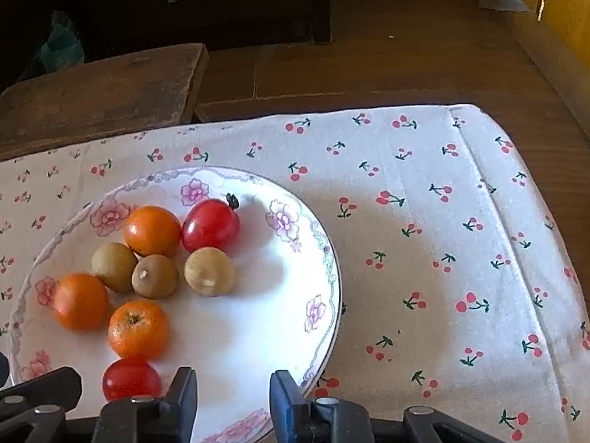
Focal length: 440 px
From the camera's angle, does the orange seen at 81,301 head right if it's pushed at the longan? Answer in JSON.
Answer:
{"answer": "yes"}
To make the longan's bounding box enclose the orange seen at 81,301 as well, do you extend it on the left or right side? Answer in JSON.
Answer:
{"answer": "left"}
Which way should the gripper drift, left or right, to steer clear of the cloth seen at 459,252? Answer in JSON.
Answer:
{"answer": "left"}
